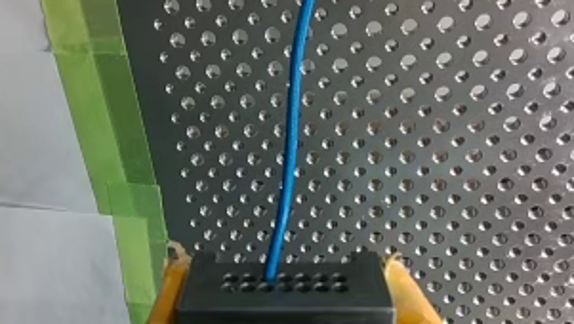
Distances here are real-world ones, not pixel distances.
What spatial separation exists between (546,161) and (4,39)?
35.2 centimetres

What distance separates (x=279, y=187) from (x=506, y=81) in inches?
6.11

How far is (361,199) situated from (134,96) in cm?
16.5

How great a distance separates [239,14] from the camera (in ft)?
1.14

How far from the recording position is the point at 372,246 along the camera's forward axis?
40.0 cm

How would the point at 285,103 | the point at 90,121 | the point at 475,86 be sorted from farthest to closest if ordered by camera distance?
the point at 90,121, the point at 285,103, the point at 475,86

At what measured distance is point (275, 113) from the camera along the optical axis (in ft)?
1.21

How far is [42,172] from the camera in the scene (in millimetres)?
417

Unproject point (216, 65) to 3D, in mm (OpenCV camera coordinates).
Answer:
(-44, -60, 363)

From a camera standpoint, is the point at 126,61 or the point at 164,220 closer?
the point at 126,61

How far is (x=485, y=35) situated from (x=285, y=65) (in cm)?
11.6

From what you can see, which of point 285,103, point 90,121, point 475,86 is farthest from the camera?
point 90,121

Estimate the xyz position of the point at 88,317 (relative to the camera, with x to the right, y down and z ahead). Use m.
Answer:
(-0.167, 0.131, 0.474)

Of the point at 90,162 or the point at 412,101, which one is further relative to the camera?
the point at 90,162

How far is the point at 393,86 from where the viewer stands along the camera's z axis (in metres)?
0.35

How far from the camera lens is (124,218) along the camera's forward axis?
421 mm

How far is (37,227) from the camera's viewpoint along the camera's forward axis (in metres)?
0.44

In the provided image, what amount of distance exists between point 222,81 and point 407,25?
0.383 feet

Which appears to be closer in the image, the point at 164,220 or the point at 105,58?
the point at 105,58

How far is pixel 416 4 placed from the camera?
0.33m

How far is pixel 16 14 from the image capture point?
0.37m

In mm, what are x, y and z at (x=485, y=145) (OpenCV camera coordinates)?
(122, -10, 358)

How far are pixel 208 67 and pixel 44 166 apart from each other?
0.15 metres
